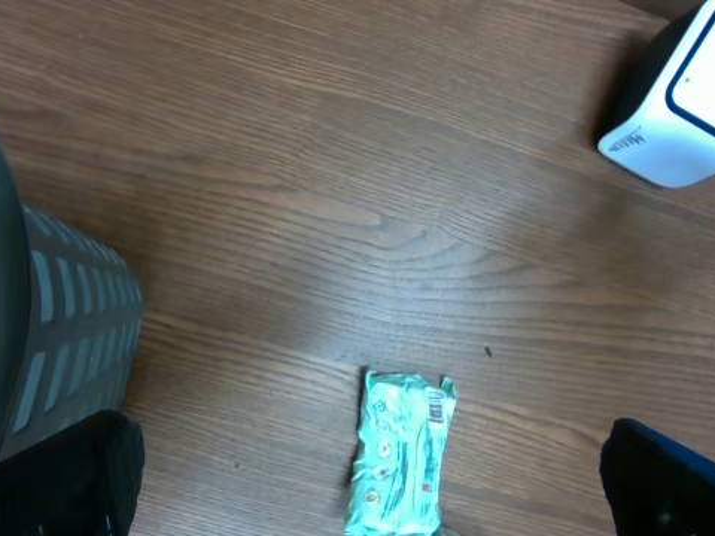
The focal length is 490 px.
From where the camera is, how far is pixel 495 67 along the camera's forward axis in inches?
16.32

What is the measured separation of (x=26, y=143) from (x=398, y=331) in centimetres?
31.8

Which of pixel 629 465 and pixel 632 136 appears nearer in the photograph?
pixel 629 465

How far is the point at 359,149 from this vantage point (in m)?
0.396

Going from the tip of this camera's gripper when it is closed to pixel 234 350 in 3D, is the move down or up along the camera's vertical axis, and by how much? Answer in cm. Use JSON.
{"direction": "down", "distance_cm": 3.0}

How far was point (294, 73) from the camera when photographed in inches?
15.42

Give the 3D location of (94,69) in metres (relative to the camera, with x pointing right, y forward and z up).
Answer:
(-0.201, 0.372, 0.152)

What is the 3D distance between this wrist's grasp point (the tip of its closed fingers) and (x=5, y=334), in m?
0.084

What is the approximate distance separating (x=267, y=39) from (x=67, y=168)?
184mm

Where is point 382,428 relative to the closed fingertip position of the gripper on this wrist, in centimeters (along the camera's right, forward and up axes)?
(1.8, 27.2, -8.8)

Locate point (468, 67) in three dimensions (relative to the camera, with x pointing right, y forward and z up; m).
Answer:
(0.095, 0.411, 0.172)

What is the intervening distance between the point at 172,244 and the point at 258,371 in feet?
0.388

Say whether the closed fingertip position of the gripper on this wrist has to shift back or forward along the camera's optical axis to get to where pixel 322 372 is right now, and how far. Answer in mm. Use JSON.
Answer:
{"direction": "forward", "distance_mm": 291}

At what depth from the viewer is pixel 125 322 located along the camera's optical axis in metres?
0.307

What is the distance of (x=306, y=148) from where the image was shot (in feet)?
1.282

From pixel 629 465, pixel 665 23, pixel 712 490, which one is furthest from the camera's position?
pixel 665 23

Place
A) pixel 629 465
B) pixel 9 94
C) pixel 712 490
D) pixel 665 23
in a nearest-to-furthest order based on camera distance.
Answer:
pixel 712 490, pixel 629 465, pixel 9 94, pixel 665 23

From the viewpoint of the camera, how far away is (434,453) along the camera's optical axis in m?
0.369

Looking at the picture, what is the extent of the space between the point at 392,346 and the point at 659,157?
0.873 feet

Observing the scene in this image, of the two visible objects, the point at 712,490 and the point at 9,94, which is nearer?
the point at 712,490

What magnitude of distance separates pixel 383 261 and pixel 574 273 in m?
0.170

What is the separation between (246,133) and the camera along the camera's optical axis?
1.263 ft

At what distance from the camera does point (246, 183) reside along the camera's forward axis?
1.258ft

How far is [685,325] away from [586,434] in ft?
0.451

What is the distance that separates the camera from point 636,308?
0.425 meters

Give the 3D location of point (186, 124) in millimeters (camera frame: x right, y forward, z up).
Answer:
(-133, 379, 112)

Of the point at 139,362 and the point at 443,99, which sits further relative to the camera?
the point at 443,99
